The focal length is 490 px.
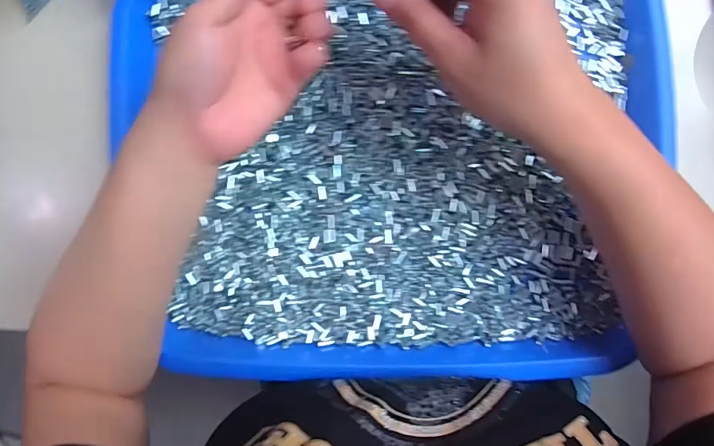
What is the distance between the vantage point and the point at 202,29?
0.22m

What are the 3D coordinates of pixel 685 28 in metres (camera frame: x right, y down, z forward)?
(0.270, -0.160, 0.308)

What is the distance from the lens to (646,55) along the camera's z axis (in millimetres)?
269

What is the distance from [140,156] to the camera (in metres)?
0.23

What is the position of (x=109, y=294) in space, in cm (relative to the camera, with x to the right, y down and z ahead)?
(-14.0, 4.1, 24.8)

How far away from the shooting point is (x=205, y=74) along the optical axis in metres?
0.23

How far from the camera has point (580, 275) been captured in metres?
0.31

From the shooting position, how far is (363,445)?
0.24 m

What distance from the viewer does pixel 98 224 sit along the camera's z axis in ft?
0.80

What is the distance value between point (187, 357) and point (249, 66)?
210mm

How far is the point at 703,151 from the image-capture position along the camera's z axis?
12.24 inches

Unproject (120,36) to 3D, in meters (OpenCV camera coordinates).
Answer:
(-0.164, -0.131, 0.291)

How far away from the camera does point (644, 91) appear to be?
277mm

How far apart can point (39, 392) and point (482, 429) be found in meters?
0.28
